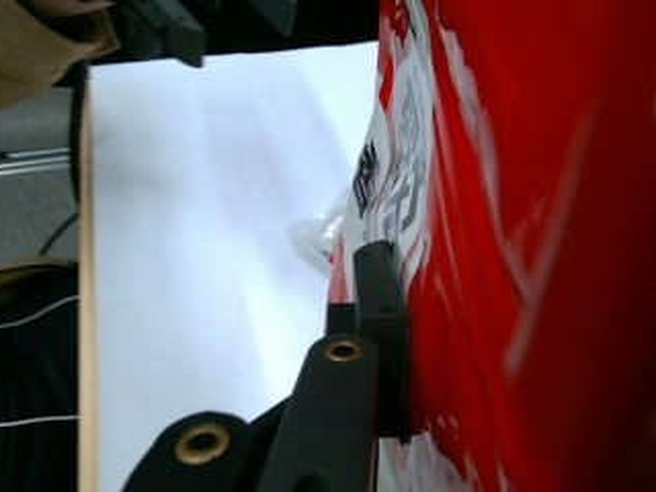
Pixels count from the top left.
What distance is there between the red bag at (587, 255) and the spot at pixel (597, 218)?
0.4 centimetres
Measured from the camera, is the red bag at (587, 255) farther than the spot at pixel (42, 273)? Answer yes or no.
no
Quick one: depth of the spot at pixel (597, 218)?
4.9 centimetres
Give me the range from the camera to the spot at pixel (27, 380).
39.4 centimetres
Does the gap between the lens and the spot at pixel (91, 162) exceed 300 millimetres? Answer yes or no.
yes
